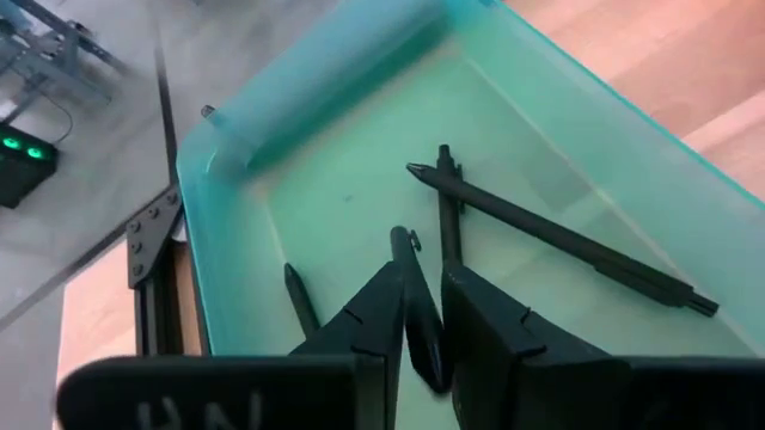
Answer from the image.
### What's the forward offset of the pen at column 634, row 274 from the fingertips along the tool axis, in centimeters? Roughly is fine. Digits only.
4

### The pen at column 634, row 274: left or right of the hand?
right

